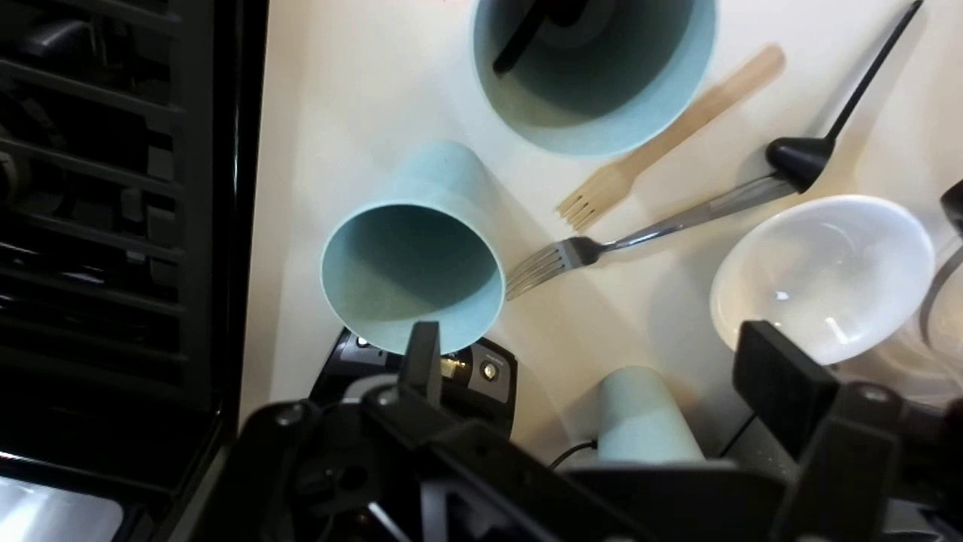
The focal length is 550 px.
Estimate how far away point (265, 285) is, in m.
0.436
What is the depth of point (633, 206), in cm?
37.7
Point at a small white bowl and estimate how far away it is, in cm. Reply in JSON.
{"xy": [824, 273], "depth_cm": 38.8}
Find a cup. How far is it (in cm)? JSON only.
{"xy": [603, 80], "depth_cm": 27.9}
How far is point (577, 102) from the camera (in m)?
0.266
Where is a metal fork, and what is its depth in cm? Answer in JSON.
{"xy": [573, 253], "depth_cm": 39.6}
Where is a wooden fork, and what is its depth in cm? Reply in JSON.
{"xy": [603, 190], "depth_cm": 37.1}
